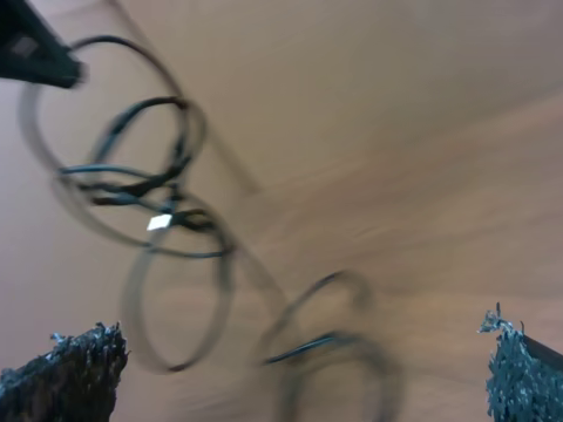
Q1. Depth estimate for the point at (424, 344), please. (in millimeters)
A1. About 317 mm.

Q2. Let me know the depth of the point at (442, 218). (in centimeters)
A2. I'd say 44.3 cm.

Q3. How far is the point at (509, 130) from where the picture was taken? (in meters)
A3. It's roughly 0.503 m from the lens.

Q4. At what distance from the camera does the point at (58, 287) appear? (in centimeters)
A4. Looks like 86.2 cm.

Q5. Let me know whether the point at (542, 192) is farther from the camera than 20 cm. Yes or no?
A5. yes

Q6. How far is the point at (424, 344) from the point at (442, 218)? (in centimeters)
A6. About 17.9 cm.

